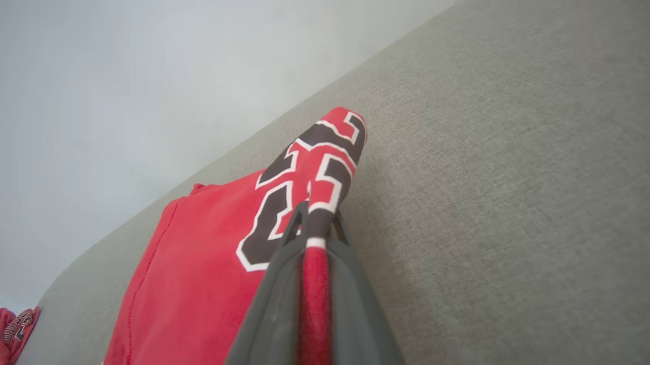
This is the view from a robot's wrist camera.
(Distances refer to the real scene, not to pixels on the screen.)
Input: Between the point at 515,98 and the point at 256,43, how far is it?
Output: 0.410 meters.
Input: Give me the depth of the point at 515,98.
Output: 0.148 meters.
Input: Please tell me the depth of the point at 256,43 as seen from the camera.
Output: 0.428 meters.
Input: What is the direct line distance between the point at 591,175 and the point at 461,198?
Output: 0.054 meters.
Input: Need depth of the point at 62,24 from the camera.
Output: 0.354 meters.
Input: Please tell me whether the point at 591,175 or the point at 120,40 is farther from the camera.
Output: The point at 120,40.
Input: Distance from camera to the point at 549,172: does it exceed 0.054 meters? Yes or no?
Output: Yes.
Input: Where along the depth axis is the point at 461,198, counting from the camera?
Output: 0.124 meters.
